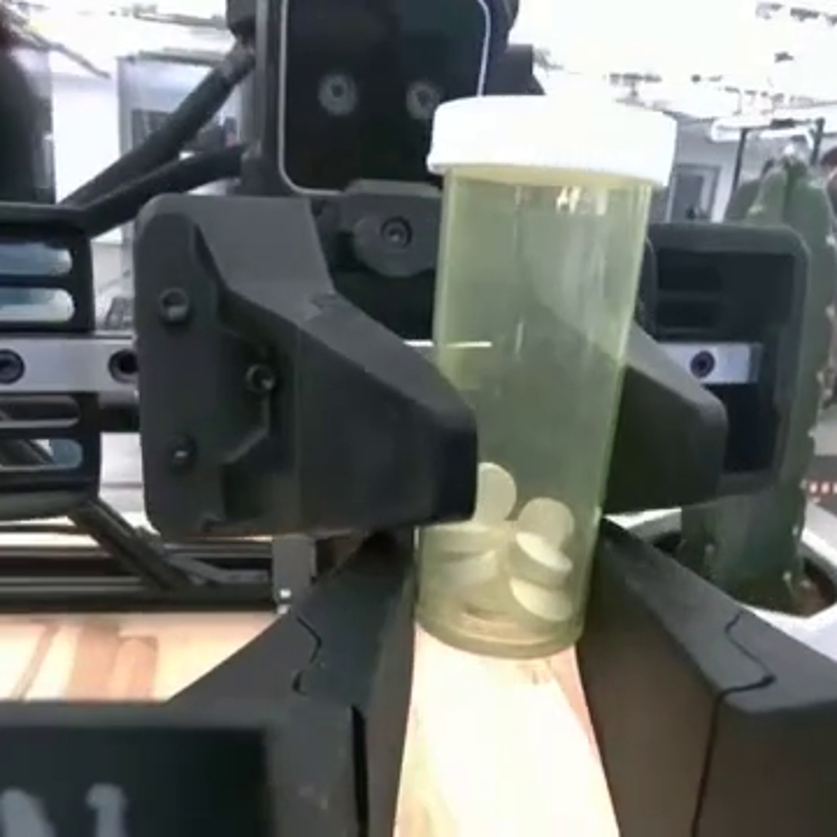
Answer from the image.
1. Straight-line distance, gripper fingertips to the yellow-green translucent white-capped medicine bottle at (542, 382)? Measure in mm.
33
